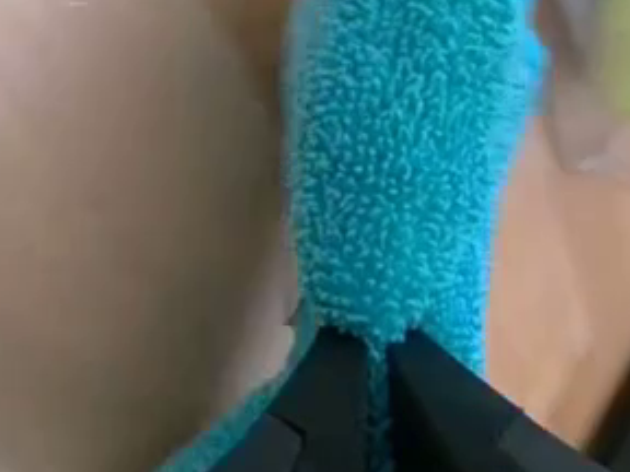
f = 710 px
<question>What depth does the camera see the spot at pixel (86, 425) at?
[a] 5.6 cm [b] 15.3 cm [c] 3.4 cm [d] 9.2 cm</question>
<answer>b</answer>
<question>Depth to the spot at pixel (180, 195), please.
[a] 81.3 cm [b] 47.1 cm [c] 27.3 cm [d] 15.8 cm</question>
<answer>d</answer>
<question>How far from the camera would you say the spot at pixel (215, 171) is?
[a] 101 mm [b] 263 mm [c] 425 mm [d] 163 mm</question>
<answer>d</answer>
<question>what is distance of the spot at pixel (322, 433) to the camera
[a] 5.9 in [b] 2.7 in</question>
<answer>b</answer>
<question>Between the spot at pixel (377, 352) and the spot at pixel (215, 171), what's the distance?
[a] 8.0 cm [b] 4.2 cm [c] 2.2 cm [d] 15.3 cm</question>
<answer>a</answer>
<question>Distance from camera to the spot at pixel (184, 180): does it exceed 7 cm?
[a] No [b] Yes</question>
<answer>b</answer>
